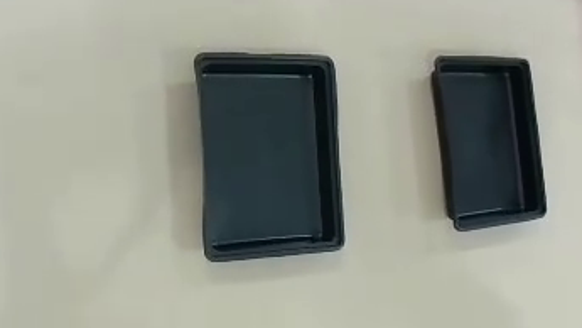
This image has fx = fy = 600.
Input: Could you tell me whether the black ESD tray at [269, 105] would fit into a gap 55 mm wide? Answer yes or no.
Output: No.
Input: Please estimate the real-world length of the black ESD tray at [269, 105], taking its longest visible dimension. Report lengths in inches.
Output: around 7.5 in
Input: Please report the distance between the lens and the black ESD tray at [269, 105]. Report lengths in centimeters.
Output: Approximately 58.0 cm.
